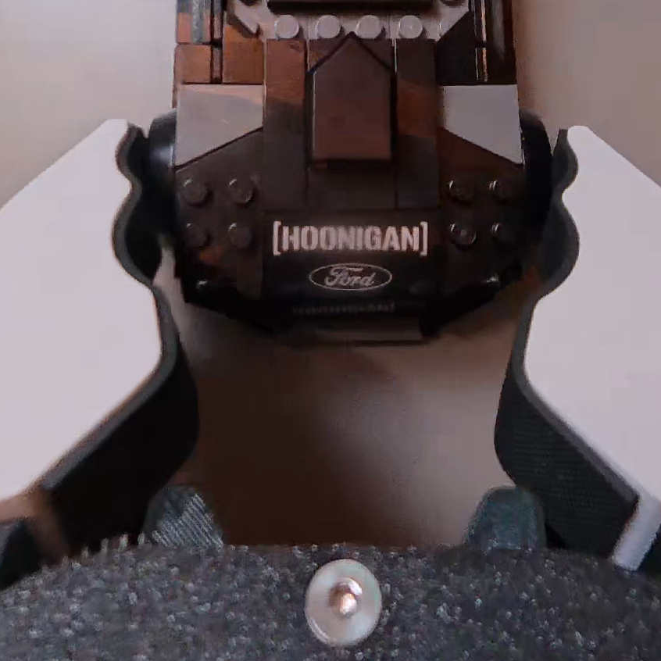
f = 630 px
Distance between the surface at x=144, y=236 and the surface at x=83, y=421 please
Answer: 3.9 cm
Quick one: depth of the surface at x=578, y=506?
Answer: 7.3 cm
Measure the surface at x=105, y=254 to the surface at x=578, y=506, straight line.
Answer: 6.7 cm
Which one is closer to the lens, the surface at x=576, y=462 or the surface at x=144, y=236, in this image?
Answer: the surface at x=576, y=462
